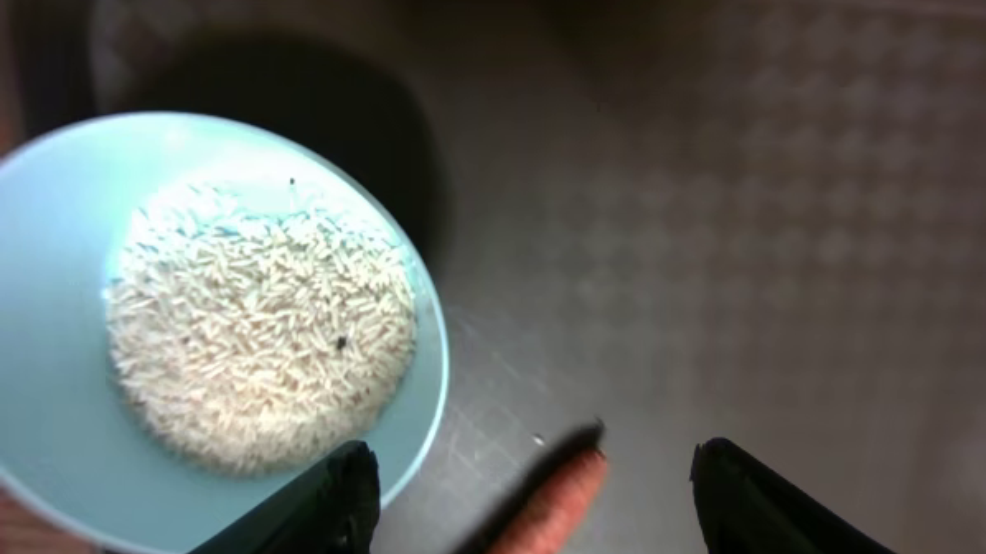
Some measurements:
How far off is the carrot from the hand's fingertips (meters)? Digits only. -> 0.109
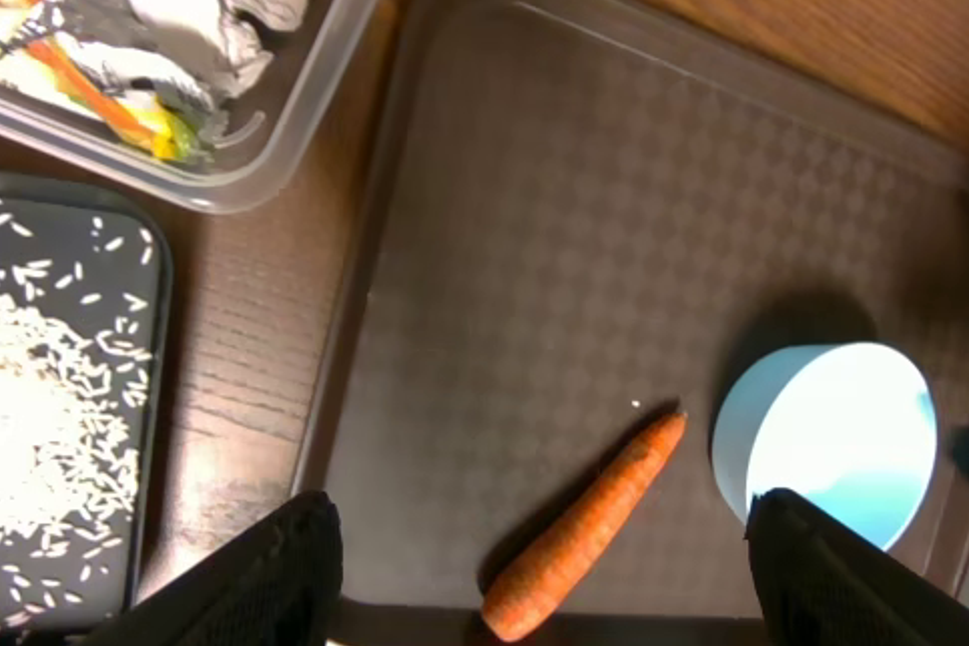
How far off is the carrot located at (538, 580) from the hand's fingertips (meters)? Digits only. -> 0.214
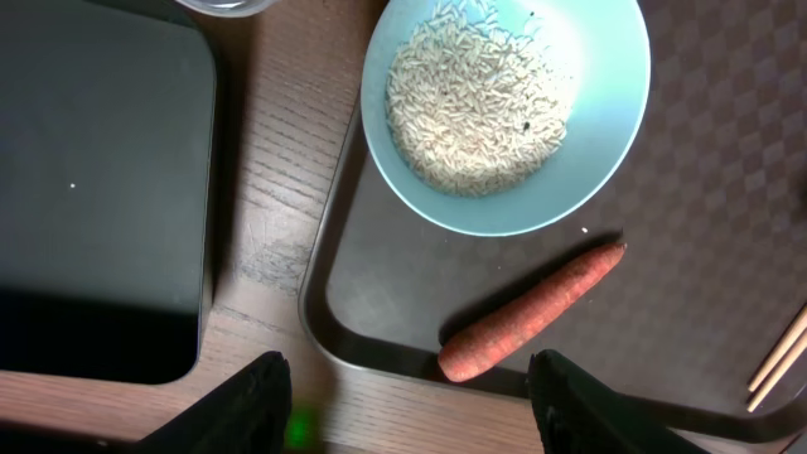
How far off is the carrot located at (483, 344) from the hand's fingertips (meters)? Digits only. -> 0.158
